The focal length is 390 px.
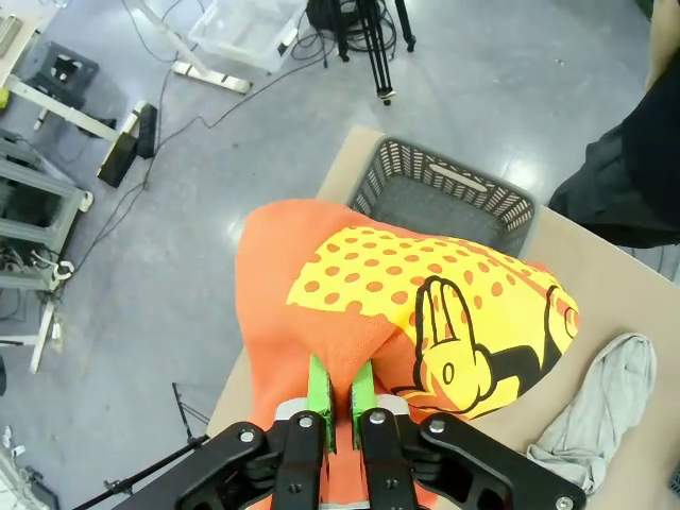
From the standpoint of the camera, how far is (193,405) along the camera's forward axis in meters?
1.53

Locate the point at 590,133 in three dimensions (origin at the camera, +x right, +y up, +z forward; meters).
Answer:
(1.070, 0.525, 1.335)

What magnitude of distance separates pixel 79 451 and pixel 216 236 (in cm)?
154.4

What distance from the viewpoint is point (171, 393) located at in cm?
155.7

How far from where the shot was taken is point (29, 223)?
1.57m

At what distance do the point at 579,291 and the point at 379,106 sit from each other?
1221 mm

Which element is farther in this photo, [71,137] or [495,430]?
[71,137]

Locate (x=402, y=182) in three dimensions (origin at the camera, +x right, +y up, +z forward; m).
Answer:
(0.097, 0.115, 0.580)

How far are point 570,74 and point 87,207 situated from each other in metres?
2.46

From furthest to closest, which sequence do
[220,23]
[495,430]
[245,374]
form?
[220,23]
[245,374]
[495,430]

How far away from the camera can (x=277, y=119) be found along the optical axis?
159.9 cm

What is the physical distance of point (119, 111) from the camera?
1.81 meters

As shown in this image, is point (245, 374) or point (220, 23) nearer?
point (245, 374)

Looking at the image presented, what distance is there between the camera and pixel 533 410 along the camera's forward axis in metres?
0.51

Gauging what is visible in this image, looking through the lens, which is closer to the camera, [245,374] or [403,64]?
[245,374]

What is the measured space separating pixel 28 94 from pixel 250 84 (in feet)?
3.44

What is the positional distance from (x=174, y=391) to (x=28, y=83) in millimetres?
1961

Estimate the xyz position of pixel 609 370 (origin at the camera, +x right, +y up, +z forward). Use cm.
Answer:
(40.9, -17.2, 46.3)

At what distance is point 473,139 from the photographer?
1.42 metres

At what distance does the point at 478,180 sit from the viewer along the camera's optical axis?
459 millimetres

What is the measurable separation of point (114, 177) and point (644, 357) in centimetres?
209.9

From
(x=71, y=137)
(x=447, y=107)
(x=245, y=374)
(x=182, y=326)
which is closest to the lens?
(x=245, y=374)

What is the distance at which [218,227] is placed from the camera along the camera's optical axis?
1.60 m
